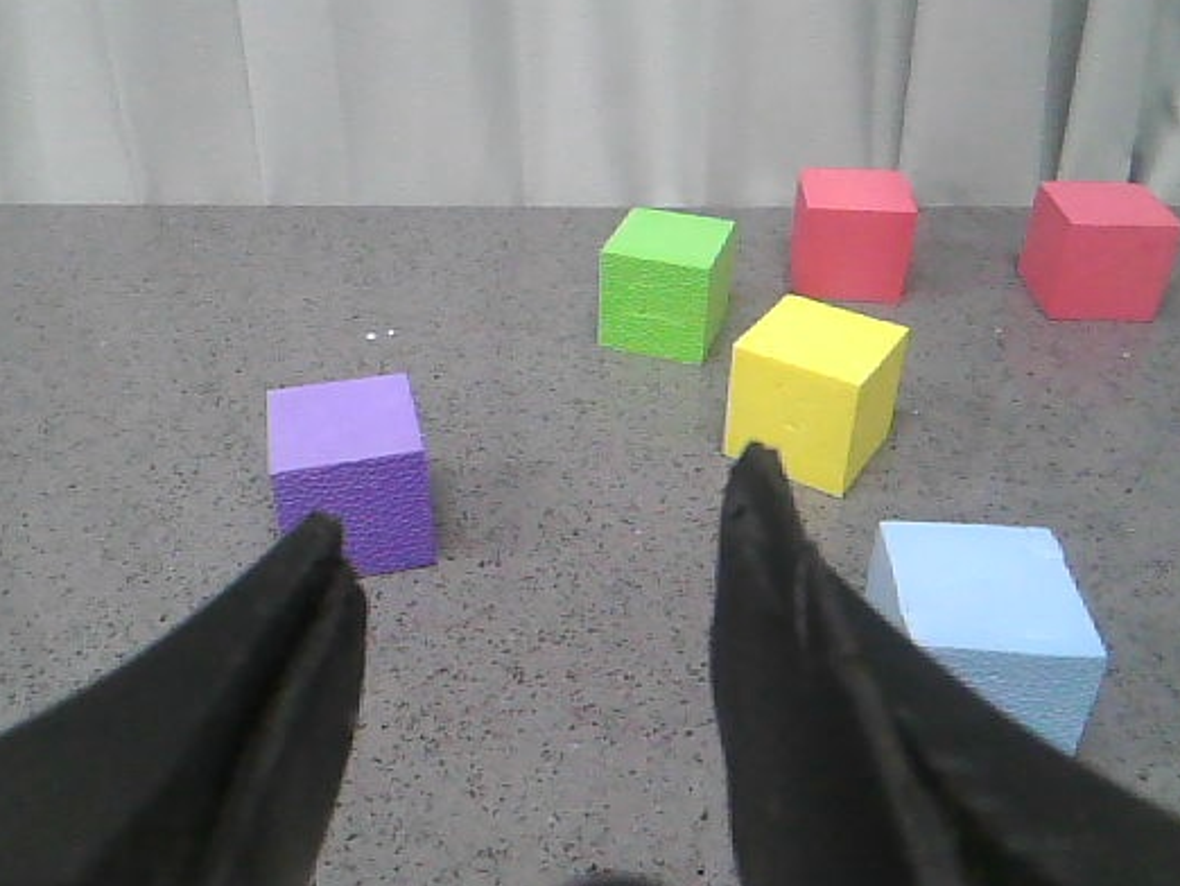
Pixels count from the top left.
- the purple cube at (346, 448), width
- 0.060 m
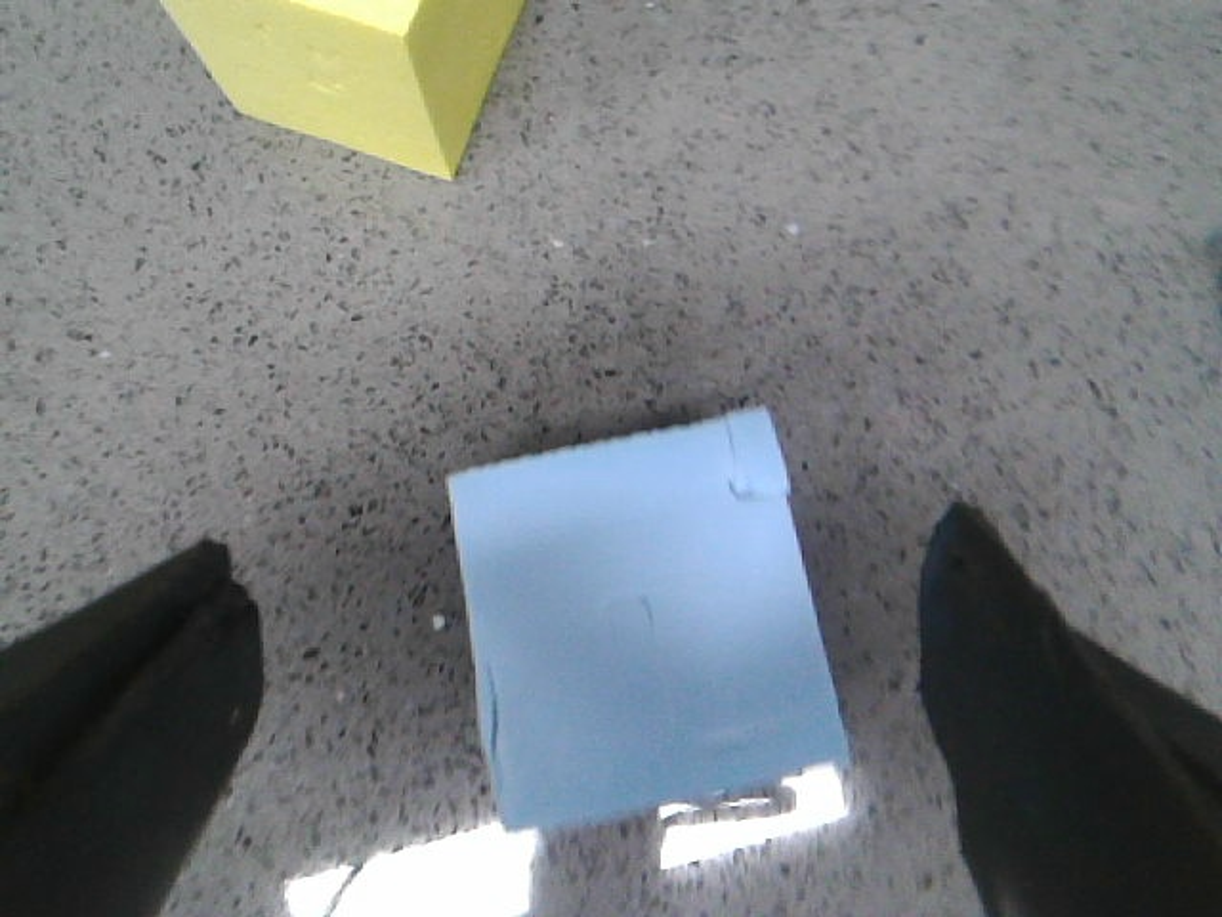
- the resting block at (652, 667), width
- 0.059 m
